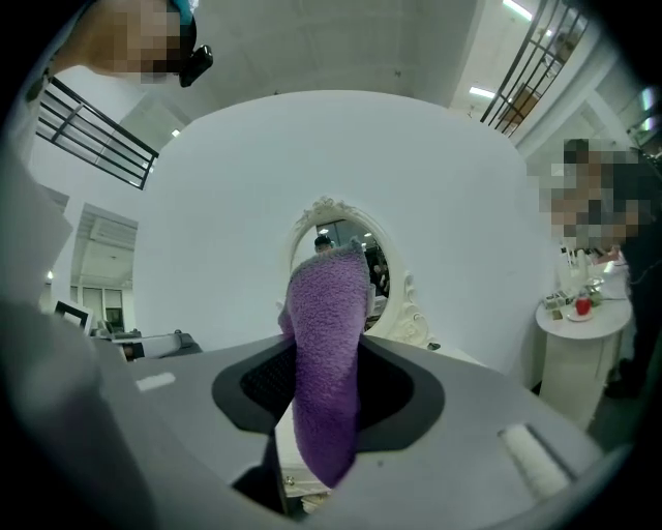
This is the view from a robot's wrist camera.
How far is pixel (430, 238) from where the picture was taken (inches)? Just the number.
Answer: 25.5
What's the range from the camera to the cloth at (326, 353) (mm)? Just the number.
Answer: 85
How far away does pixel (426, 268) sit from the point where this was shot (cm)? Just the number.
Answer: 63.0
